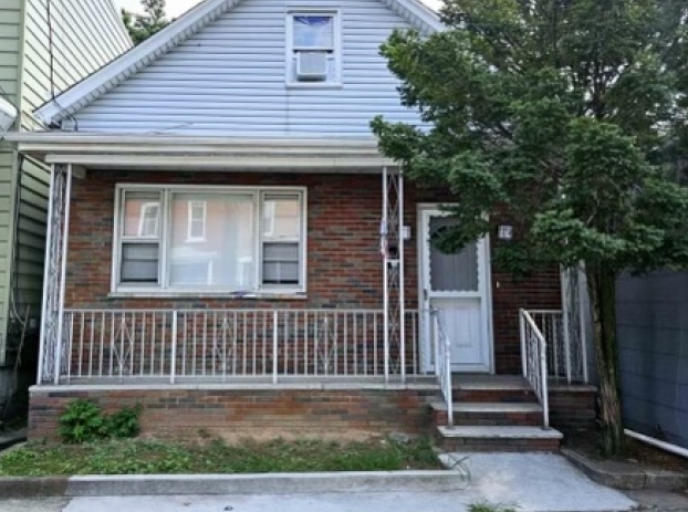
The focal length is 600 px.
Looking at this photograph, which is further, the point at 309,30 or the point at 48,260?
the point at 309,30

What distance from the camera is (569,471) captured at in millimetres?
5811

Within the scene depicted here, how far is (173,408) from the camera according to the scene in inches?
262

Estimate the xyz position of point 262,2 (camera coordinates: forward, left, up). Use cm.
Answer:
(920, 127, 394)

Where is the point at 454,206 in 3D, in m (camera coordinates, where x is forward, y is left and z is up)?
(6.08, -1.10, 0.50)

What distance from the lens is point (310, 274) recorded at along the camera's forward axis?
8131mm

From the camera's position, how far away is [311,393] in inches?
270

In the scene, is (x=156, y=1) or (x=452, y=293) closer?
(x=452, y=293)

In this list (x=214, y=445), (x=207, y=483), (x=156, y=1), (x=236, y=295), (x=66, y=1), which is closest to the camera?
(x=207, y=483)

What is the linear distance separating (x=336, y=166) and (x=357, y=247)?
4.12 ft

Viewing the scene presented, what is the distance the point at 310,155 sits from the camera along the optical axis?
24.3ft

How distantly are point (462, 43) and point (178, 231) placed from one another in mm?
4472

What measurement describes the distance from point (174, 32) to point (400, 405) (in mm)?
6259

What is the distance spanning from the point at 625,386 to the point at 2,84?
9.18m

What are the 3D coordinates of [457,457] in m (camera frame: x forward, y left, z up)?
(6.03, -1.12, -2.00)

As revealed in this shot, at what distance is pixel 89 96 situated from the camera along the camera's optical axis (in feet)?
27.9

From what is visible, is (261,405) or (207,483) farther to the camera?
(261,405)

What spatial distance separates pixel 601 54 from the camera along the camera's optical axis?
540 centimetres

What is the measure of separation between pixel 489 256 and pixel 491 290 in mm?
472

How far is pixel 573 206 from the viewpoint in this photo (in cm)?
518

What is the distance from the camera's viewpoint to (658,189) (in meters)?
4.96

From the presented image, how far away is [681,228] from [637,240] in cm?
58

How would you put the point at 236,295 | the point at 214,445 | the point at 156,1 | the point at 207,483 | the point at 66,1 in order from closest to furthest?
the point at 207,483, the point at 214,445, the point at 236,295, the point at 66,1, the point at 156,1
